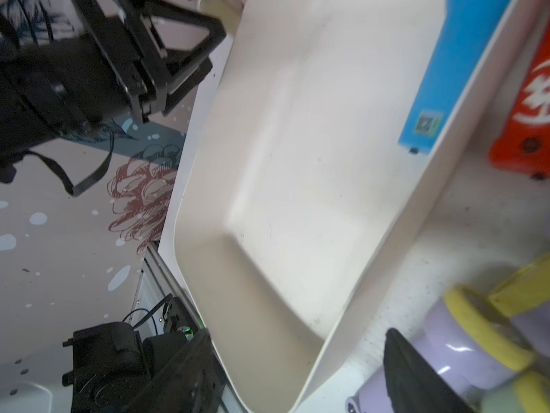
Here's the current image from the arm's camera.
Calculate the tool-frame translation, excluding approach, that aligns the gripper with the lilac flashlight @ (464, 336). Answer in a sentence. The gripper should go 8.9 centimetres right and 2.6 centimetres down.
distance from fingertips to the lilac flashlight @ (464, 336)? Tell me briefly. 9.5 centimetres, roughly.
